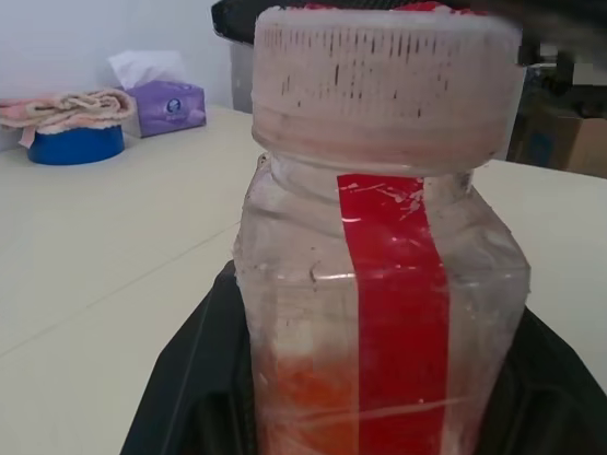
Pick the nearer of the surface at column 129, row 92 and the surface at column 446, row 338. It's the surface at column 446, row 338.
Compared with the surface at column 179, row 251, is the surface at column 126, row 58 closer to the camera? No.
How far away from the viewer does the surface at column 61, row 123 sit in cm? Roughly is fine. It's 53 centimeters away.
